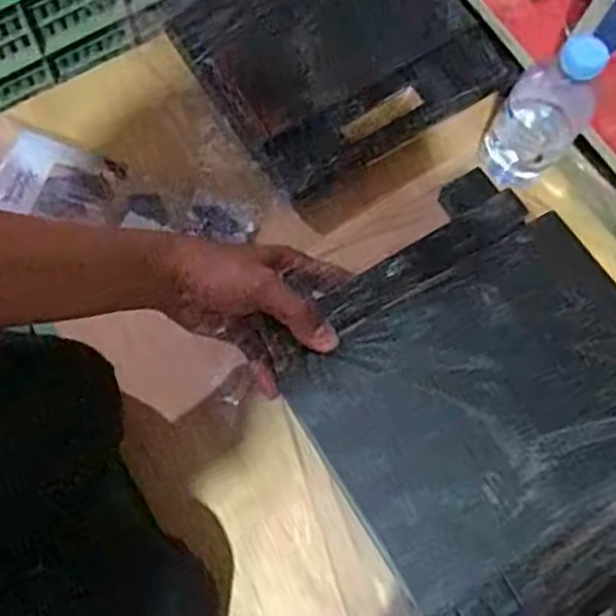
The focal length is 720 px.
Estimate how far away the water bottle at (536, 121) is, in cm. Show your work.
Opposite edges: (602, 41), (490, 181)
Actual span: about 12.2 cm
Span in pixels = sqrt((602 - 490)^2 + (181 - 41)^2) = 179 px
Distance = focal length * actual span / span in pixels = 720 * 12.2 / 179 = 49.1 cm
